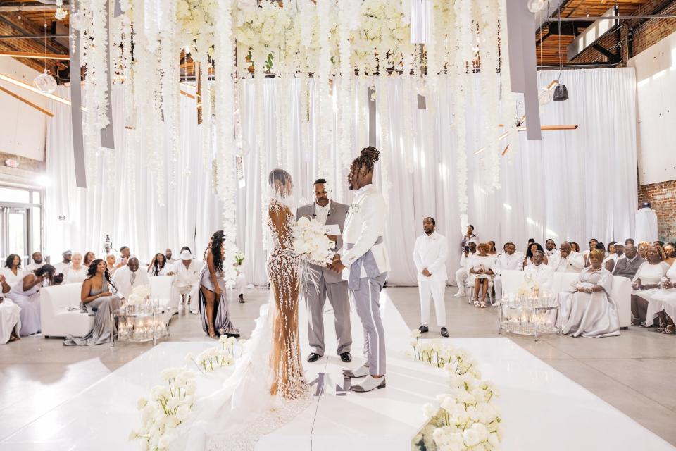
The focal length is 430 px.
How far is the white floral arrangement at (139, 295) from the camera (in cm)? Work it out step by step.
Opposite edges: (126, 298), (149, 298)
True size ≈ 29.9 cm
Apparent size = 149 − 126 = 23 px
Depth = focal length × true size / apparent size = 430 × 29.9 / 23 = 559.0 cm
